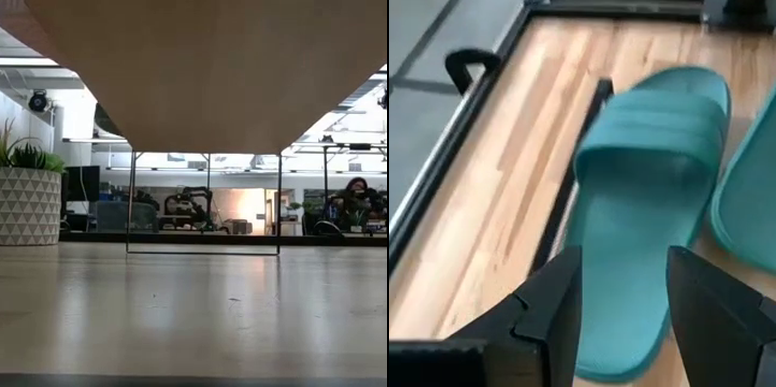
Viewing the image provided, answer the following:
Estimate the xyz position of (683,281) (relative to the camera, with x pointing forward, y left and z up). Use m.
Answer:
(0.086, -0.023, -0.020)

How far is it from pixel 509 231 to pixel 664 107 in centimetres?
27.9

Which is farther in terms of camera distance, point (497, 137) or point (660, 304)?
point (497, 137)

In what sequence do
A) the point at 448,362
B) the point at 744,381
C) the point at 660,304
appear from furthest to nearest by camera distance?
the point at 660,304 → the point at 744,381 → the point at 448,362

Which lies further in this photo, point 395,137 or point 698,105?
point 395,137

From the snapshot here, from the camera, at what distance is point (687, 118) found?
0.273 m

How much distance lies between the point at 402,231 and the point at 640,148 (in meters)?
0.377

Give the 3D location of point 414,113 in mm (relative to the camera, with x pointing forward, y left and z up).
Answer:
(2102, 890, 426)

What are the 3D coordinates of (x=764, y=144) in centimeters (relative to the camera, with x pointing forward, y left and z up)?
(26.7, -12.7, 3.4)

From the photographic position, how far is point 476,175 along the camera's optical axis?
1.808 ft

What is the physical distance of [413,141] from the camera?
1.989 metres

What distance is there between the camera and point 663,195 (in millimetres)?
270

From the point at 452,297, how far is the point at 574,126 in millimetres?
281

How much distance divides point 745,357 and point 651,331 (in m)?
0.172

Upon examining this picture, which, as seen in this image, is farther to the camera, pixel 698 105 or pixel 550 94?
pixel 550 94

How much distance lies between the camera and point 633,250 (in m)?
0.256

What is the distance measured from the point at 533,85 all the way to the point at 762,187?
44.8 centimetres

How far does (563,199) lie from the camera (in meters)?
0.499

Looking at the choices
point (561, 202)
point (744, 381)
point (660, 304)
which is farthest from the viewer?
point (561, 202)

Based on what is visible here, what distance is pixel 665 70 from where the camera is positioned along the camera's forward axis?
1.117 ft

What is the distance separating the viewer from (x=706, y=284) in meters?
0.078

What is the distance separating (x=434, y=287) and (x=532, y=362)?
460 mm

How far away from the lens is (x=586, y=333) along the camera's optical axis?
23.4 cm
